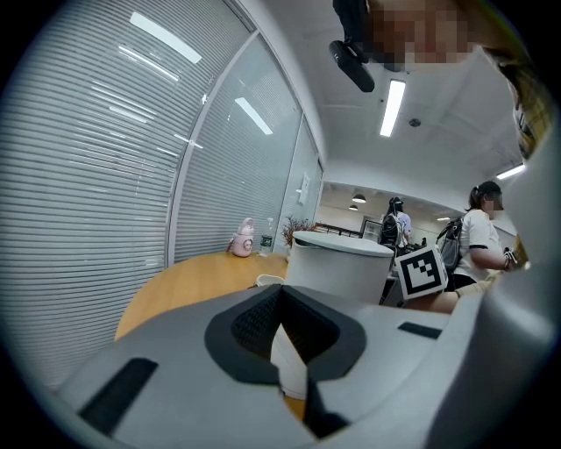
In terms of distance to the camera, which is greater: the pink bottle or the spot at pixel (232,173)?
The spot at pixel (232,173).

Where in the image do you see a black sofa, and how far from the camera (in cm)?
Black sofa not found.

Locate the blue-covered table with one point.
Not in this picture.

